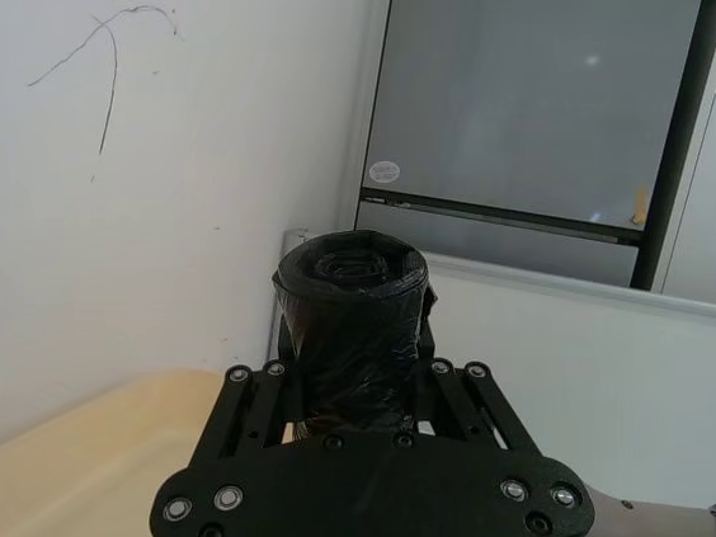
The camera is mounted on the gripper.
- Distance of the spot at (x=541, y=493) from the lens (inches)? Leave out the unit.
= 4.5
- How far is the roll from me, looking through this camera (inches)? Leave out the unit.
= 5.8
- Which has the larger depth value, the spot at (x=147, y=456) or the spot at (x=484, y=389)?
= spot at (x=147, y=456)
